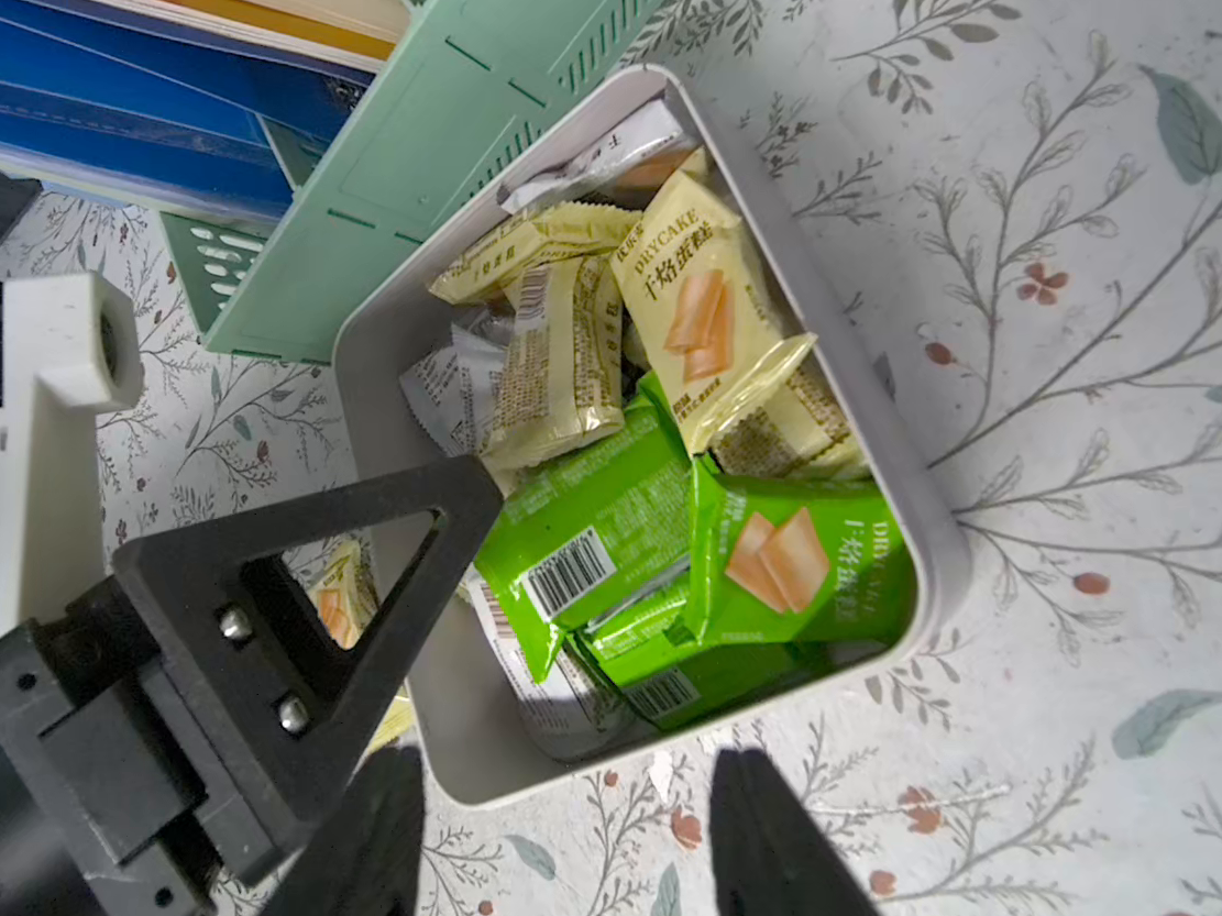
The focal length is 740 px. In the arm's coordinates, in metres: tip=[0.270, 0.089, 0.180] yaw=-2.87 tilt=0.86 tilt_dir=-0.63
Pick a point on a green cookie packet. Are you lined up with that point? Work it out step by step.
Green cookie packet: pixel (799, 550)
Where the gripper would land if it went straight down: (883, 628)
Error right in the picture ≈ -0.016 m
Error up in the picture ≈ 0.021 m
Picture right, in the arm's axes = (cos(yaw), sin(yaw)) = (cos(-2.87), sin(-2.87)) = (-0.963, -0.268)
Picture up, in the arm's axes = (-sin(yaw), cos(yaw)) = (0.268, -0.963)
Move = error right × picture right + error up × picture up = -0.016 × (-0.963, -0.268) + 0.021 × (0.268, -0.963) = (0.021, -0.016) m
New position = tip + move = (0.270, 0.089) + (0.021, -0.016) = (0.291, 0.073) m
Length of the move = √(0.021² + (-0.016)²) = 0.026 m
Lined up (within 0.02 m)? 0.026 ≥ 0.02, so no
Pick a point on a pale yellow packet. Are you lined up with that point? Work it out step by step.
Pale yellow packet: pixel (572, 229)
Where the gripper would land if it went straight down: (883, 628)
Error right in the picture ≈ -0.086 m
Error up in the picture ≈ 0.120 m
Picture right, in the arm's axes = (cos(yaw), sin(yaw)) = (cos(-2.87), sin(-2.87)) = (-0.963, -0.268)
Picture up, in the arm's axes = (-sin(yaw), cos(yaw)) = (0.268, -0.963)
Move = error right × picture right + error up × picture up = -0.086 × (-0.963, -0.268) + 0.120 × (0.268, -0.963) = (0.115, -0.093) m
New position = tip + move = (0.270, 0.089) + (0.115, -0.093) = (0.385, -0.004) m
Length of the move = √(0.115² + (-0.093)²) = 0.148 m
Lined up (within 0.02 m)? 0.148 ≥ 0.02, so no
